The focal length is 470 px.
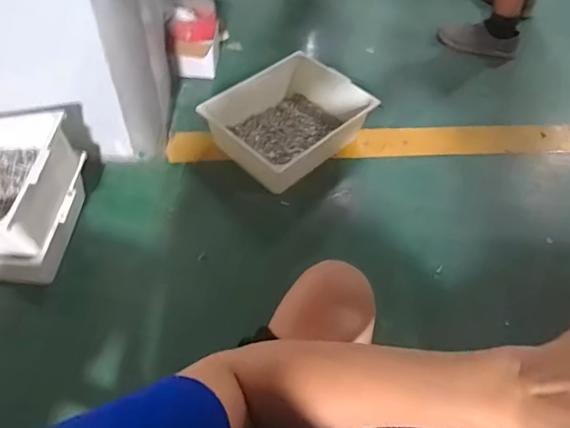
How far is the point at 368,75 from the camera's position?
152.6cm

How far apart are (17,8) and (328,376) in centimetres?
95.3

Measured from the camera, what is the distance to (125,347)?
0.88 m

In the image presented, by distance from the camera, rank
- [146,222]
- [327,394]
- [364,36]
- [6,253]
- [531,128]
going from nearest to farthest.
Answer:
[327,394], [6,253], [146,222], [531,128], [364,36]

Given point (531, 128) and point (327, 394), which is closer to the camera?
point (327, 394)

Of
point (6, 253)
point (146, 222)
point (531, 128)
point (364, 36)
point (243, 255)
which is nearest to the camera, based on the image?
point (6, 253)

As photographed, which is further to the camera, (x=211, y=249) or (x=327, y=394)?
(x=211, y=249)

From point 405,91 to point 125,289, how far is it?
1.04 m

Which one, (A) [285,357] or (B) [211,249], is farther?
(B) [211,249]

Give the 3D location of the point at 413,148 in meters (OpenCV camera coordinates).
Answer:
(0.348, -0.176, 1.285)

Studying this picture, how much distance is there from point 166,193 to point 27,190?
375mm

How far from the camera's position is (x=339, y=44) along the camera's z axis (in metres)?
1.59

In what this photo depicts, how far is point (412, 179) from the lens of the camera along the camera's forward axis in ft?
3.78

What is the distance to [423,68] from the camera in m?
1.46

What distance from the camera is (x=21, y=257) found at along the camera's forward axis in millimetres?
841

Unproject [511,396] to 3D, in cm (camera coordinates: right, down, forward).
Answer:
(13.1, 10.6, 27.4)

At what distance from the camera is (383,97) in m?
1.51

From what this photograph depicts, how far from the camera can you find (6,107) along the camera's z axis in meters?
1.02

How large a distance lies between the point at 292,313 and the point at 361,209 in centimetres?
73.5

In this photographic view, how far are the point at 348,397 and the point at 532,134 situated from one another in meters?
1.19

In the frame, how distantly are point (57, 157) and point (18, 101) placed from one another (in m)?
0.23

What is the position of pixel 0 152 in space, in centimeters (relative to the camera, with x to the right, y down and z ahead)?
(-59.1, -12.8, 98.7)

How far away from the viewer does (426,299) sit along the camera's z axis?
0.89 meters
